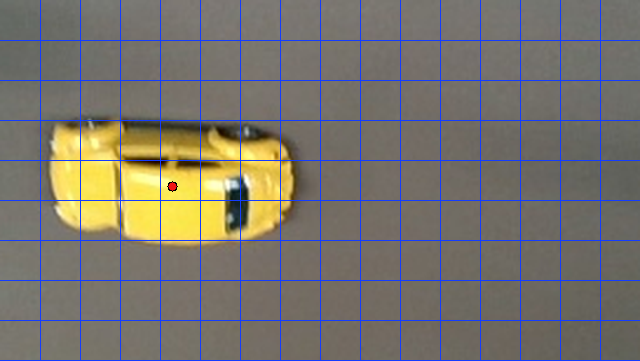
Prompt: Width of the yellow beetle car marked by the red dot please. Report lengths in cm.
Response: 5.2

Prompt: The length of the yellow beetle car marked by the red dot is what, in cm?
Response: 10.7

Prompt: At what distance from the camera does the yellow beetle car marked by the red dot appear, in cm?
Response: 37.6

